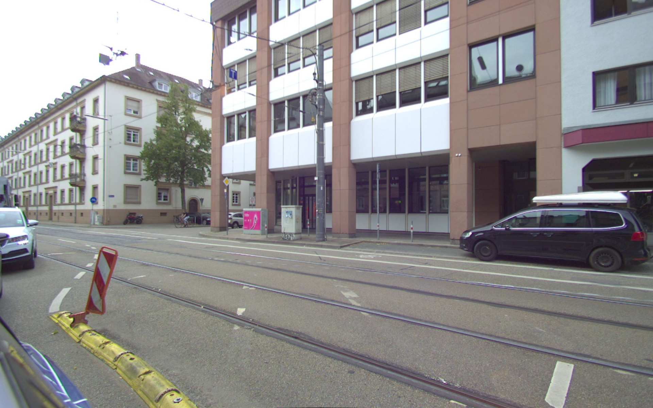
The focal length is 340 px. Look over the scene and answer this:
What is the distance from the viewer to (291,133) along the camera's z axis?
19593 millimetres

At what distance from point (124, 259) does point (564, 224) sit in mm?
12974

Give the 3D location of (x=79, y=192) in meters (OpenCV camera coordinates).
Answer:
(-29.10, -1.18, 40.77)

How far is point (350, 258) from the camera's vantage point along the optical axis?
1122 cm

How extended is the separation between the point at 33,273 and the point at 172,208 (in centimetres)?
3480

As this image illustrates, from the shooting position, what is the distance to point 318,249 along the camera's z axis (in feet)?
48.1

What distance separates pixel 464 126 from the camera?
44.1ft

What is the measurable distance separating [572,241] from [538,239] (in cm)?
78

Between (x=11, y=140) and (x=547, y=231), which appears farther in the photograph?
(x=11, y=140)

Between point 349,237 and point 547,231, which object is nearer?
point 547,231

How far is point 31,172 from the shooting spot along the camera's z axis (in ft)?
181

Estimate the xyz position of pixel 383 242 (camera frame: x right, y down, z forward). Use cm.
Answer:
(279, 173, 1514)

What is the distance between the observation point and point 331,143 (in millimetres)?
17686

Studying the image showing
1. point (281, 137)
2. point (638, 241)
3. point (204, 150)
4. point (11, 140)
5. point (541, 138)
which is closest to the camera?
point (638, 241)

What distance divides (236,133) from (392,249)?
47.5 feet

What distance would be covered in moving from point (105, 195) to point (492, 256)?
3758cm

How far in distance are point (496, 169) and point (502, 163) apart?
70 centimetres

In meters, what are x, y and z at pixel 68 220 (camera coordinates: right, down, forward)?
(-31.98, 2.23, 42.95)

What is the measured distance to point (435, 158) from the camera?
15821mm

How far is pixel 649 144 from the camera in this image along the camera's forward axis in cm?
1014

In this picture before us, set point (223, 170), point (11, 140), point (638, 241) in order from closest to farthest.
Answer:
point (638, 241), point (223, 170), point (11, 140)

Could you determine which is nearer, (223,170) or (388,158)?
(388,158)

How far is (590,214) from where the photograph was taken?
9.13 meters
